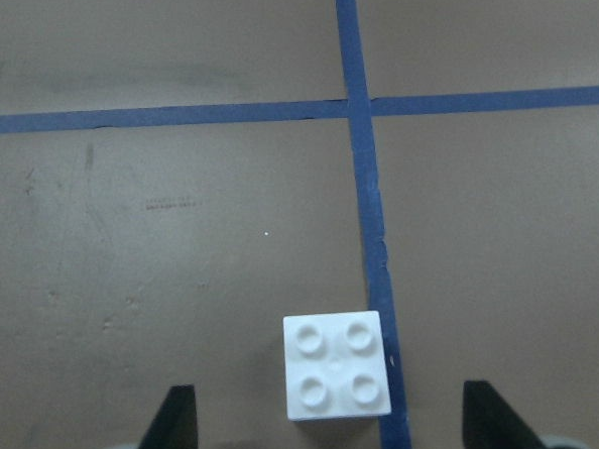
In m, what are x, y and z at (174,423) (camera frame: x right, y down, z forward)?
(-0.033, 0.053, 0.124)

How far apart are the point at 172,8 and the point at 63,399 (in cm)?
19.0

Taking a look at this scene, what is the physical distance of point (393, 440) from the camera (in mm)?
158

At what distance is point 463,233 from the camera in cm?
18.8

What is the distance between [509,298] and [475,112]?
85mm

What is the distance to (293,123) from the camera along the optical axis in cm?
21.1

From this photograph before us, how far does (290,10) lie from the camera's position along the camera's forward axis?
238 mm

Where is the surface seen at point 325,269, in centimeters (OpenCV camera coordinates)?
(1.0, 1.8, 18.3)

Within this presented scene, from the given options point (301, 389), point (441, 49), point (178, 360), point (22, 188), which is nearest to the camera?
point (301, 389)

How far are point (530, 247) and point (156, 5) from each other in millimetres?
212

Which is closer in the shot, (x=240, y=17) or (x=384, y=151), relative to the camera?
(x=384, y=151)

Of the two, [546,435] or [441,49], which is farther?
[441,49]

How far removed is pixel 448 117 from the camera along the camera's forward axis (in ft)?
0.689

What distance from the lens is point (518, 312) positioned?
0.574 feet

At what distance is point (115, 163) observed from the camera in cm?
20.4

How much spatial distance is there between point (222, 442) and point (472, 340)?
9.6cm

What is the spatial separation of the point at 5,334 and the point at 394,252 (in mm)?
152

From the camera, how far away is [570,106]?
21.1 cm

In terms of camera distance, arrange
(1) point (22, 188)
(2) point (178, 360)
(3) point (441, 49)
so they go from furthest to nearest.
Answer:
1. (3) point (441, 49)
2. (1) point (22, 188)
3. (2) point (178, 360)

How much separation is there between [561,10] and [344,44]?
110mm

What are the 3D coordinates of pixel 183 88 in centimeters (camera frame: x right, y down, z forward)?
(-5.5, -6.4, 22.0)

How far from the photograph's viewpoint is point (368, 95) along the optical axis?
8.50 inches
